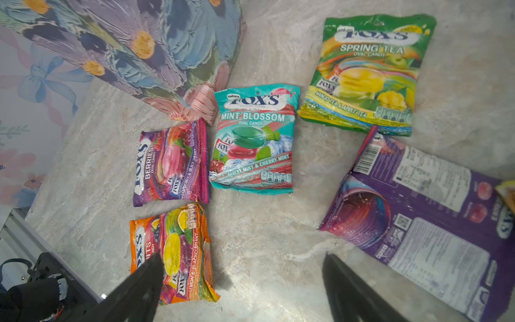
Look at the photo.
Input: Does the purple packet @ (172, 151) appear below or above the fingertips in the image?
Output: above
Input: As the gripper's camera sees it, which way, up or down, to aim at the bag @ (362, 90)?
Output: up
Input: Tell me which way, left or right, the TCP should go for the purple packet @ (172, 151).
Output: left
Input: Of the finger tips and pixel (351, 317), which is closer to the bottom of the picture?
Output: pixel (351, 317)
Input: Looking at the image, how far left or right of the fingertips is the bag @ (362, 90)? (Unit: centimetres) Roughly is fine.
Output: right 15 centimetres
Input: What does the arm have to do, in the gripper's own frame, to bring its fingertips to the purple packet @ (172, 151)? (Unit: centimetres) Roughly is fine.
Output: left 11 centimetres, down 3 centimetres, forward 21 centimetres
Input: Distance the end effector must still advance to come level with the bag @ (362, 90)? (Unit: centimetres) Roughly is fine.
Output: 17 centimetres
